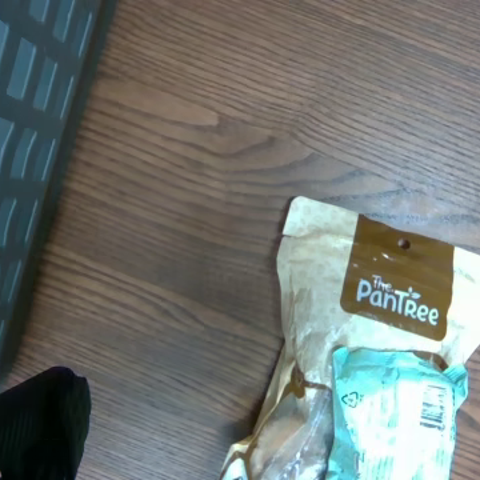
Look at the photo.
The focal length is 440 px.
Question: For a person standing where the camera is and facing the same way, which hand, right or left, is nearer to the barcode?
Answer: Right

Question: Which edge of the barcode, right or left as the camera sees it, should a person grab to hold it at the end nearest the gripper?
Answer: Left

